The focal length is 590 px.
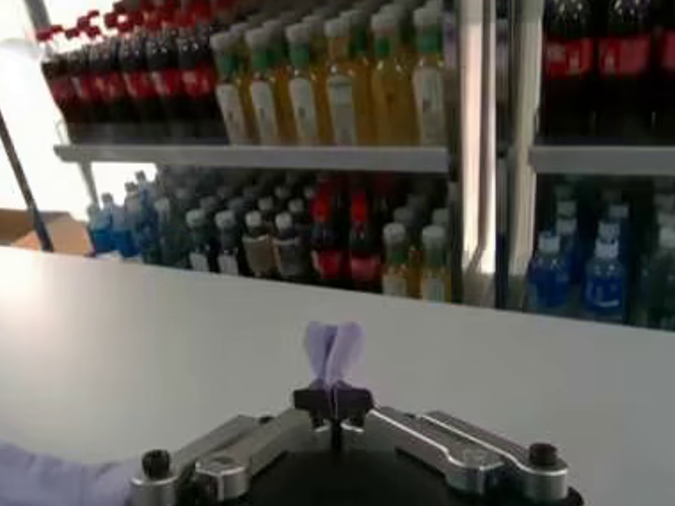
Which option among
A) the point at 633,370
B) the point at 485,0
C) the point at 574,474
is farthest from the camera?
the point at 485,0

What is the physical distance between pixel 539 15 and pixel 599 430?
0.64 m

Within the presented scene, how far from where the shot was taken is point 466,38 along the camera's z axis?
0.71 m

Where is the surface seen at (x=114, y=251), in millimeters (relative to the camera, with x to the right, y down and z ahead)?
(-512, -4, 1333)

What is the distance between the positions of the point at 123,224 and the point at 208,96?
0.41 meters

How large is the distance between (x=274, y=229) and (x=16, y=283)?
619 mm

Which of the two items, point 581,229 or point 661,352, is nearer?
point 661,352

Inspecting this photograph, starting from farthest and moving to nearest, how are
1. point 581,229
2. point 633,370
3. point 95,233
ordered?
point 95,233 > point 581,229 > point 633,370

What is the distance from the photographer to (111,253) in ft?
4.39

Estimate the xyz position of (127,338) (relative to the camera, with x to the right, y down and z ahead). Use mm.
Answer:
(-157, 64, 432)

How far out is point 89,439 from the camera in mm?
342

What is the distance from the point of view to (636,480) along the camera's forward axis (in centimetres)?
27.2

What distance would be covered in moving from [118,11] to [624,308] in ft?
3.76

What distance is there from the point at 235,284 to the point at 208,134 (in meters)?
0.69

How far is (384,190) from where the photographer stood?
1097 mm

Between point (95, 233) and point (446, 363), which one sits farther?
point (95, 233)

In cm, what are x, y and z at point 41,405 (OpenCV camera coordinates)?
(-19.4, 10.0, 37.5)

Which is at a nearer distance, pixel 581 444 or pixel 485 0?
pixel 581 444

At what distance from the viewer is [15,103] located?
2187 mm

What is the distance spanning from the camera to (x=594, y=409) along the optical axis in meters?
0.31

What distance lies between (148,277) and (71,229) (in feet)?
6.19

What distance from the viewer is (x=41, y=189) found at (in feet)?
7.71

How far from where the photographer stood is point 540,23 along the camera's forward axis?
790 mm
